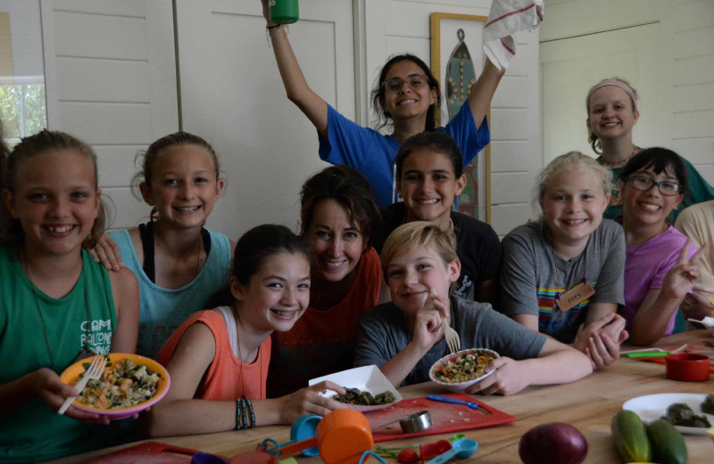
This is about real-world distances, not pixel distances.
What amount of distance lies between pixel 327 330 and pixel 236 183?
4.48 ft

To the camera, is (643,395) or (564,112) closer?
(643,395)

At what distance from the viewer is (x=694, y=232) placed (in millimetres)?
2633

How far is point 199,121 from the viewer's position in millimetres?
2949

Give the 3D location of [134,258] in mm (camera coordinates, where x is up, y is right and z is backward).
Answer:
(-77, -651, -1859)

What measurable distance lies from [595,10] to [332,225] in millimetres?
3676

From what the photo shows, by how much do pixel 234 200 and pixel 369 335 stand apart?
61.0 inches

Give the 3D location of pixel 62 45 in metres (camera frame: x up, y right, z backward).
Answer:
(0.78, -1.23, -2.65)

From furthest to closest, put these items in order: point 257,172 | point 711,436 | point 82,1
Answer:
point 257,172
point 82,1
point 711,436

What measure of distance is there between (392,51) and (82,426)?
8.16 feet

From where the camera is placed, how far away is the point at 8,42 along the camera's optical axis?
2.59 meters

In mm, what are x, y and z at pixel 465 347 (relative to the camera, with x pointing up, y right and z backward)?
(-319, 299, -1755)

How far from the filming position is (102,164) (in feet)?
9.00

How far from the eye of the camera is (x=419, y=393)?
5.05 feet

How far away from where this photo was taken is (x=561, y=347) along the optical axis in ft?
5.64

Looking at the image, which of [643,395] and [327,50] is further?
[327,50]

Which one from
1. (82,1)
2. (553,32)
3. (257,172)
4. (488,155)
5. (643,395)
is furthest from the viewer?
(553,32)

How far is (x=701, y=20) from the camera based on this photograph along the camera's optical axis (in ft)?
12.8

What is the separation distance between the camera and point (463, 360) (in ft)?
5.26

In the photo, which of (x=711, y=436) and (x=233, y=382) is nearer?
(x=711, y=436)

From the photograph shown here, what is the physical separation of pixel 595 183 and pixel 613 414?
3.17 ft

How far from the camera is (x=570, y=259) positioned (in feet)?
6.94

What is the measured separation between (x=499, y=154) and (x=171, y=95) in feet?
6.50
